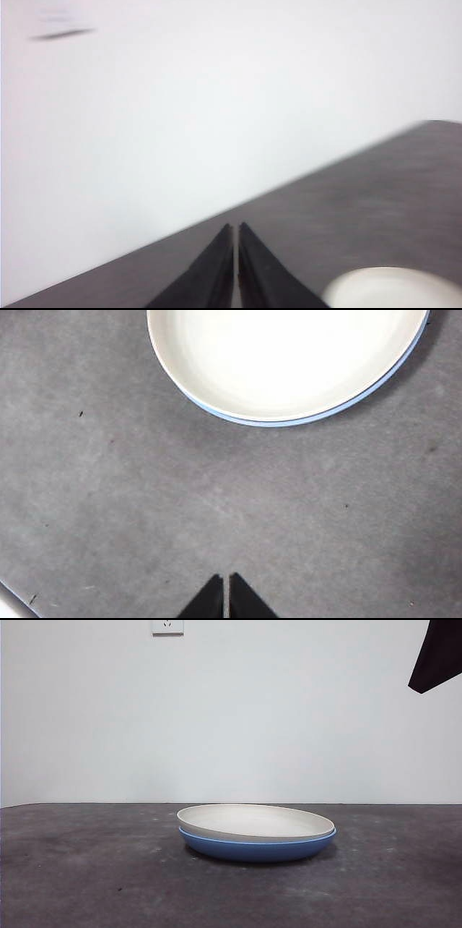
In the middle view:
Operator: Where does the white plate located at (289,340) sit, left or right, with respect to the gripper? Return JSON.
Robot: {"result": "right"}
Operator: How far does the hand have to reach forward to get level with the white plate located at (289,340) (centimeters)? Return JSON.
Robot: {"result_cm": 22.3}
